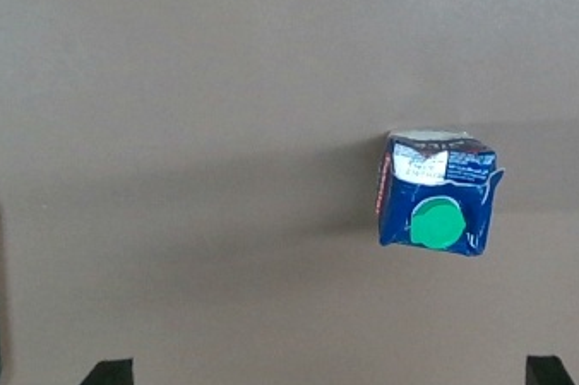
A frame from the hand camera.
Is the green cap @ (435, 218)'s width bigger than 0.68 inches?
A: Yes
B: No
A: Yes
